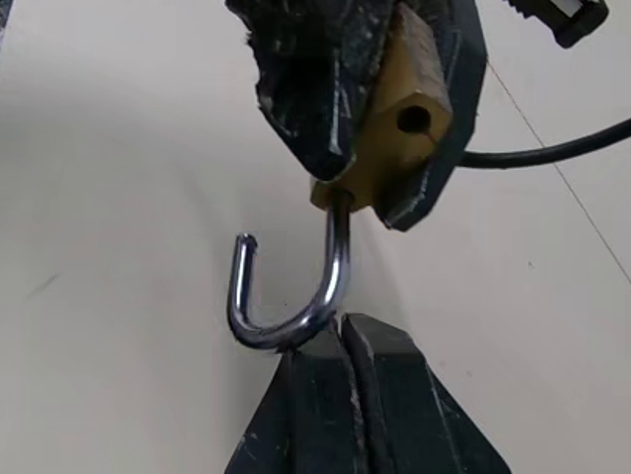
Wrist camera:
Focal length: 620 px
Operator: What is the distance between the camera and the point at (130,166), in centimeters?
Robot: ~32 cm
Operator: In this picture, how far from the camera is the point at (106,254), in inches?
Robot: ~11 in
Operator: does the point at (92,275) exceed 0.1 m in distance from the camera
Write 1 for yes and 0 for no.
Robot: 1
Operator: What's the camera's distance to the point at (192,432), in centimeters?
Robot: ~23 cm
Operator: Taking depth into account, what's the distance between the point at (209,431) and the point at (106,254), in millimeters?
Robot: ~96 mm
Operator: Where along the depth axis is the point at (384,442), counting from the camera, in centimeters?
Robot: ~6 cm
